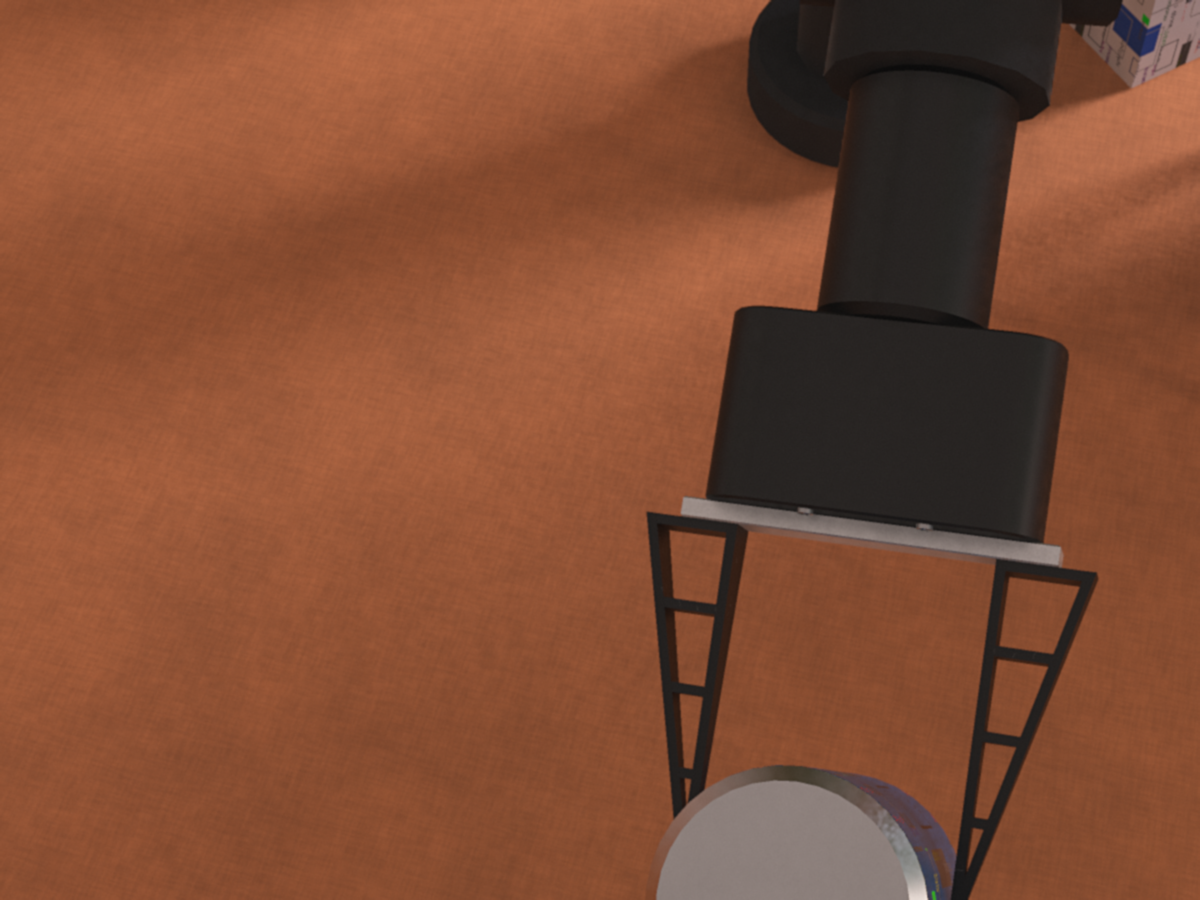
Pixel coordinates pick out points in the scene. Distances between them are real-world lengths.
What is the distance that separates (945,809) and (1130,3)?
1.422 ft

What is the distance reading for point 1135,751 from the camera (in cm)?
85.4

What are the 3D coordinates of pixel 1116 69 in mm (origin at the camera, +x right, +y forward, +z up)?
(268, 1064, 197)

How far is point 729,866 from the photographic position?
53.0 cm

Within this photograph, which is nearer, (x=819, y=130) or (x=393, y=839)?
(x=393, y=839)

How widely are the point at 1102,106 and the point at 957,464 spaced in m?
0.542

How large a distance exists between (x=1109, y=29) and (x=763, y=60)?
183 millimetres

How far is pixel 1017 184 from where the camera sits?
1026mm

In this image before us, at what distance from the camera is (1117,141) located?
3.414 ft

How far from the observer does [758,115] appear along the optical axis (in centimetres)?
104.5

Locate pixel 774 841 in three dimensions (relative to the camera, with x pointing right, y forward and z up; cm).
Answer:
(4.5, 52.8, -10.1)

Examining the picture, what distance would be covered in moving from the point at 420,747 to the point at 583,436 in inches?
6.72

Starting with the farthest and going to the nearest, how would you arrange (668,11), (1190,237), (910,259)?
(668,11)
(1190,237)
(910,259)

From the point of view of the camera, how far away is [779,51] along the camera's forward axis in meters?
1.032

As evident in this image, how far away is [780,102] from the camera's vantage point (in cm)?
101.8

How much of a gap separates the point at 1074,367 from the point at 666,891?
19.73 inches

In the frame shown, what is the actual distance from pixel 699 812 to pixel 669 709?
0.202ft

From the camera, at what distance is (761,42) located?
1.036m

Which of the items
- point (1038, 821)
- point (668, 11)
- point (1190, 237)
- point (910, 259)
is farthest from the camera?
point (668, 11)

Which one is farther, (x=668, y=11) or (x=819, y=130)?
(x=668, y=11)

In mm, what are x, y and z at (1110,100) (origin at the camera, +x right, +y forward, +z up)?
(263, 1056, 180)

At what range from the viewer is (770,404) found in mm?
585

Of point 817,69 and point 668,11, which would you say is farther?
point 668,11
